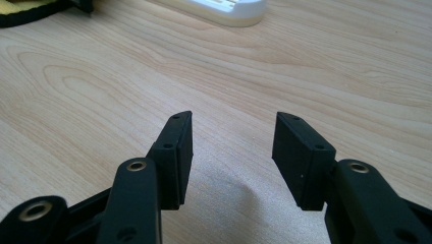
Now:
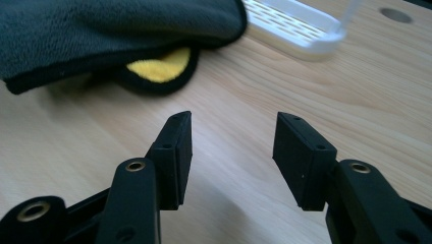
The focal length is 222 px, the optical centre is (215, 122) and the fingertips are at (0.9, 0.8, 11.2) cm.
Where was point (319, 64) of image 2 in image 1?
[246, 29]
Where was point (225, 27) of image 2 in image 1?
out of view
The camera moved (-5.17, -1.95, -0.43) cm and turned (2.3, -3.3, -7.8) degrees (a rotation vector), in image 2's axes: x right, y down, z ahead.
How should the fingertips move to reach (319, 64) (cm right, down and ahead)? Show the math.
In image 1: (246, 29)
Lens distortion: small
With the camera's turn undone = (246, 29) rotated by (-2.3, 3.3, 7.8) degrees = (270, 44)
Shift in x = 270 - 319 = -49 px
Pixels from centre = 270 - 215 = 55 px
Depth = (focal length · move right - pixels from centre · move ahead) / shift = (222 · (-5.17) - 55 · (-0.43)) / (-49) = (-1147.74 - (-23.65)) / (-49) = -1124.09 / (-49) = 22.9 cm
Right of the camera = (x - centre x) · depth / focal length = (319 - 215) · 22.9 / 222 = 10.7 cm
Down from the camera = (y - centre y) · depth / focal length = (64 - 122) · 22.9 / 222 = -6.0 cm
Offset = (right, down, depth) - fingertips = (10.7, -6.0, 22.9) - (0.9, 0.8, 11.2) = (9.8, -6.8, 11.7) cm
Is that point where the fingertips would close? no
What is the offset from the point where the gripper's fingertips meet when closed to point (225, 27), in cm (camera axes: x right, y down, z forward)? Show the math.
In image 1: out of view, so can't triangulate
Estimated depth ≈ 19.2 cm
Right of the camera = (x - centre x) · depth / focal length = (225 - 215) · 19.2 / 222 = 0.9 cm
Down from the camera = (y - centre y) · depth / focal length = (27 - 122) · 19.2 / 222 = -8.2 cm
Offset = (right, down, depth) - fingertips = (0.9, -8.2, 19.2) - (0.9, 0.8, 11.2) = (0.0, -9.0, 8.0) cm
Is that point where the fingertips would close? no
